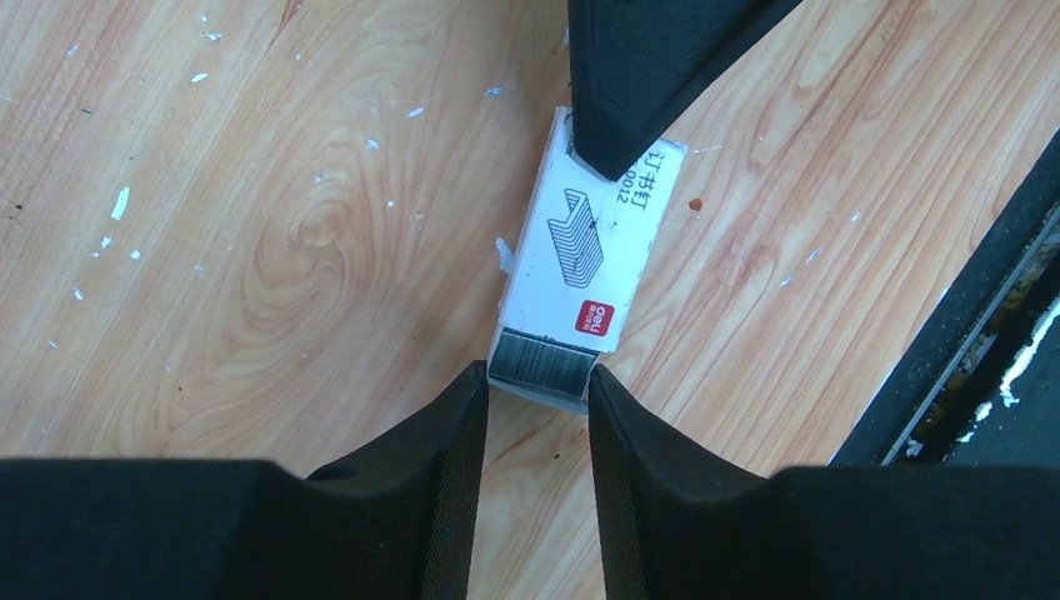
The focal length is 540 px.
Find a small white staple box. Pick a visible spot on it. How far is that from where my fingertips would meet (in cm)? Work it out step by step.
Where the fingertips would meet: pixel (537, 372), depth ~ 14.9 cm
Small white staple box: pixel (594, 218), depth ~ 12.9 cm
Ahead = object depth - fingertip depth = 12.9 - 14.9 = -2.0 cm
Right of the fingertips ~ 1.4 cm
Down from the fingertips ~ -3.9 cm
Total distance = sqrt(ahead**2 + right**2 + down**2) = sqrt((-2.0)**2 + 1.4**2 + (-3.9)**2) = 4.6 cm
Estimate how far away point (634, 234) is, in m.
0.130
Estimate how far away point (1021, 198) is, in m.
0.172
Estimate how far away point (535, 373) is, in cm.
13.8
